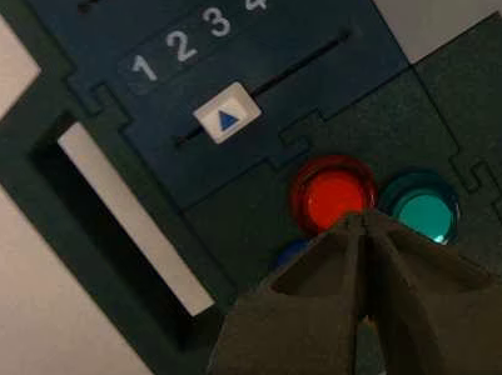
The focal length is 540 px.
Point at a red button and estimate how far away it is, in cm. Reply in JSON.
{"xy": [333, 185], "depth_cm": 19.7}
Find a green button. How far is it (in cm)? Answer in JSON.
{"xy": [426, 213], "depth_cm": 20.1}
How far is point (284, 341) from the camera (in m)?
0.07
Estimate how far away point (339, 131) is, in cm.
20.1
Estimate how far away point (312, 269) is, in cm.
9.9
